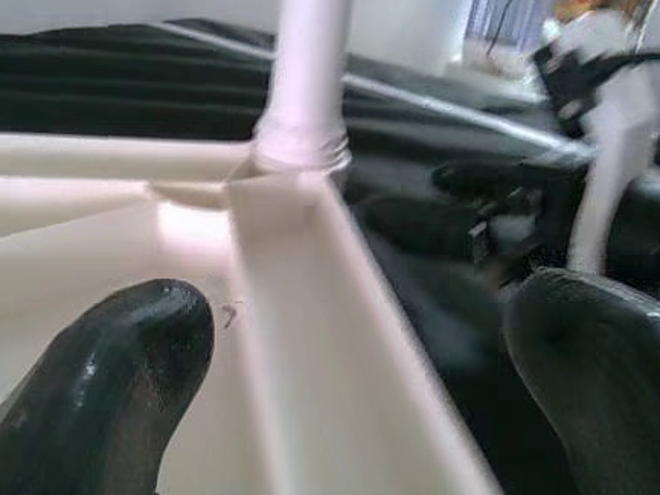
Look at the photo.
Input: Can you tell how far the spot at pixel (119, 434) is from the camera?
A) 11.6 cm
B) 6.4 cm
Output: B) 6.4 cm
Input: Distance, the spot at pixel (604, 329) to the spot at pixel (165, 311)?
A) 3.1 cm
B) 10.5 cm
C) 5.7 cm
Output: C) 5.7 cm
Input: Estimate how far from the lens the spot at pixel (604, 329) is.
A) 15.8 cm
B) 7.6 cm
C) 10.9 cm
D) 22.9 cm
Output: B) 7.6 cm
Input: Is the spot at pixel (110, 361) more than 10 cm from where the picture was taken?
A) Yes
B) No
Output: B) No
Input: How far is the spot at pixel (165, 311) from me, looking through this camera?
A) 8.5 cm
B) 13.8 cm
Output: A) 8.5 cm
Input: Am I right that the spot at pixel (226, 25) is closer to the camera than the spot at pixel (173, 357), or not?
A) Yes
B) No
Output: B) No
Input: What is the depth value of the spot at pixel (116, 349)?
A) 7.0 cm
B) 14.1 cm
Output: A) 7.0 cm
